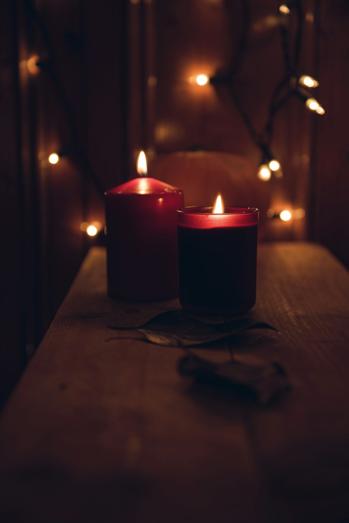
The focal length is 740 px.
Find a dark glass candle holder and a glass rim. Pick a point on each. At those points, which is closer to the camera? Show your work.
Dark glass candle holder: pixel (217, 260), depth ≈ 64.3 cm
Glass rim: pixel (210, 207), depth ≈ 71.4 cm
Comparison: 64.3 < 71.4
Answer: dark glass candle holder
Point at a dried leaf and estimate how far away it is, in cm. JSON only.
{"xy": [190, 329], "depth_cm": 60.7}
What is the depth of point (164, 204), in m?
0.697
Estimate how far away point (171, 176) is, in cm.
91.8
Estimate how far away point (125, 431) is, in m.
0.464
